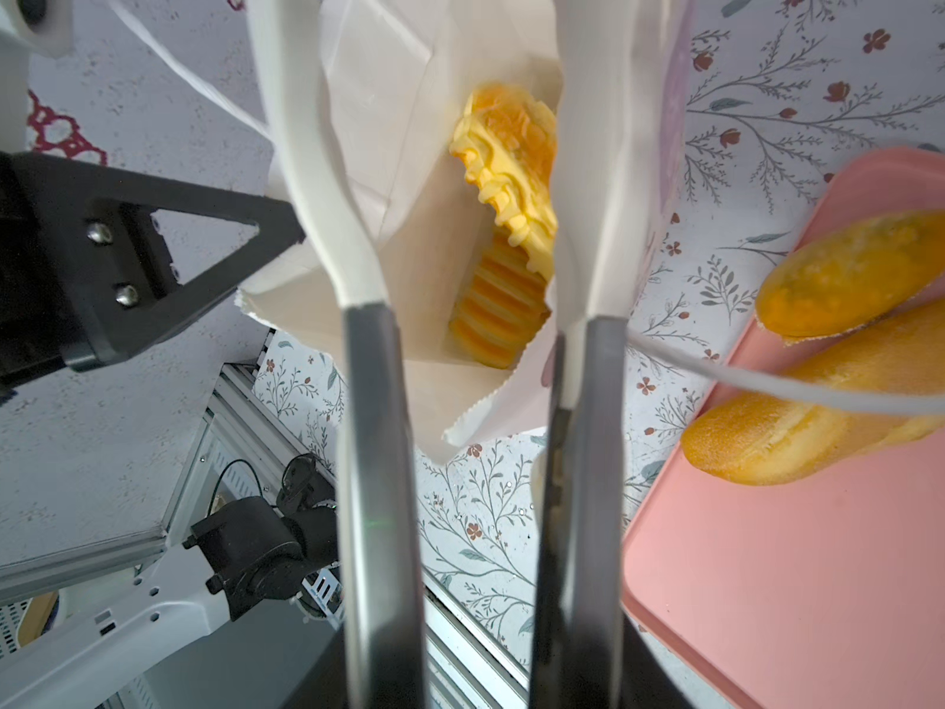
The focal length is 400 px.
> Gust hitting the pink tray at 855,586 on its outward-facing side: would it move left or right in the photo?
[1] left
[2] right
1
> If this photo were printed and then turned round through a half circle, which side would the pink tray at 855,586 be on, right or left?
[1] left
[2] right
1
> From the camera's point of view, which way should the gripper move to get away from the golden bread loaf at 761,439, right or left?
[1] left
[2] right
1
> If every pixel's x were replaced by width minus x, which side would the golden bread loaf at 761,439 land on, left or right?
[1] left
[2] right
1
